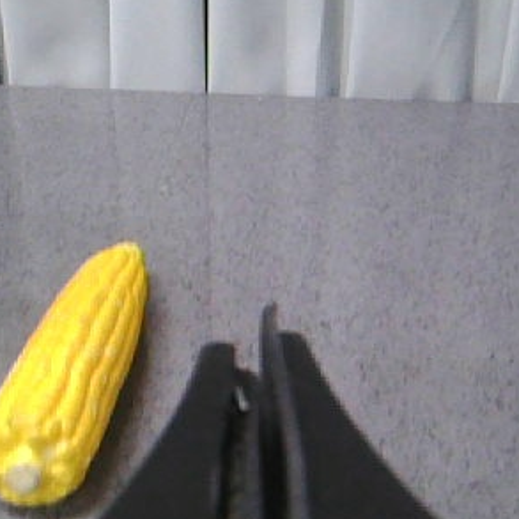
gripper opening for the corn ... 2 inches
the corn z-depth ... 14 inches
